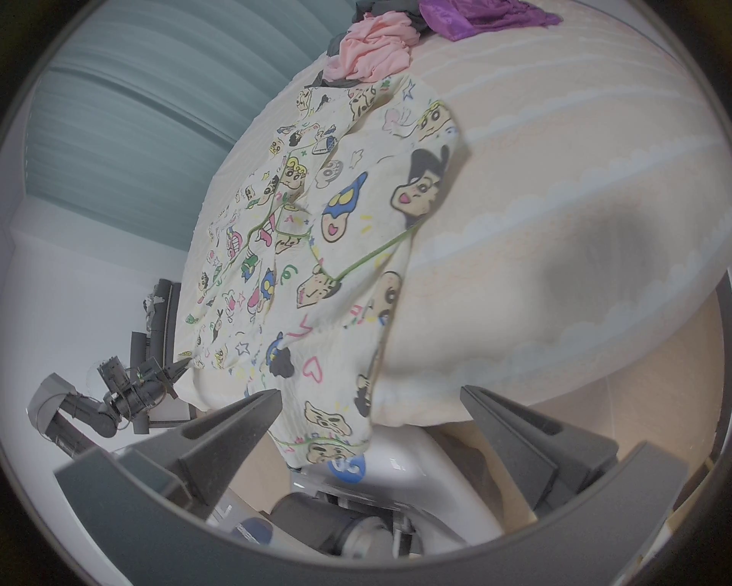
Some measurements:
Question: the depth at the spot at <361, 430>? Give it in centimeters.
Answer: around 12.2 centimetres

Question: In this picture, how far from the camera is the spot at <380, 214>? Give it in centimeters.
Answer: around 12.4 centimetres

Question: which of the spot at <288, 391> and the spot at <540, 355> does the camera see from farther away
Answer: the spot at <288, 391>

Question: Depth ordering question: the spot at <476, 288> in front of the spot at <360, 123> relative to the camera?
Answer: yes

